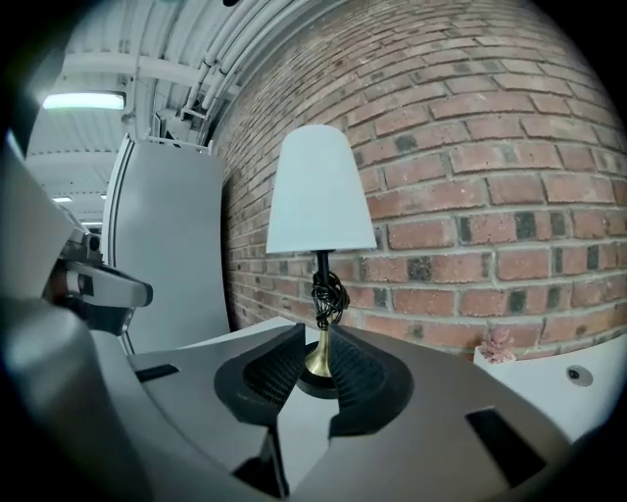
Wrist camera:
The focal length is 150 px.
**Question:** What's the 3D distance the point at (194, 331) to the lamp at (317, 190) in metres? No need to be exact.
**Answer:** 0.82 metres.

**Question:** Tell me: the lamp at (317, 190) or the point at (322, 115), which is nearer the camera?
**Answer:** The lamp at (317, 190).

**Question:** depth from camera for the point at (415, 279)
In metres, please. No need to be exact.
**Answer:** 0.23 metres.

